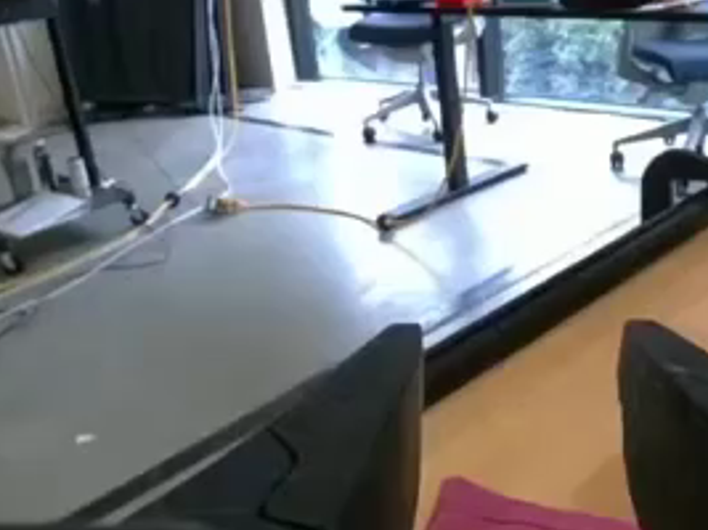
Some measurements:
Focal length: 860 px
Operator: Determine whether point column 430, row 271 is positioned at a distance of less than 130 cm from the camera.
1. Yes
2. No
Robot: 2
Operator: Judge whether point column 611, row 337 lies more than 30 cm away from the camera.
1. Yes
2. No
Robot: 1
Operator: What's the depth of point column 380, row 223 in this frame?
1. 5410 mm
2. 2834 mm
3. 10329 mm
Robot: 2
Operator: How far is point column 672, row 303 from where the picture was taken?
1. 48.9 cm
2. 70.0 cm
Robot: 1
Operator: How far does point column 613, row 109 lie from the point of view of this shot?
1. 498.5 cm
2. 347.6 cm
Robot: 2
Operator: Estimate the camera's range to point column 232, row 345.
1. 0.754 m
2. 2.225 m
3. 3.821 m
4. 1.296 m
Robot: 2
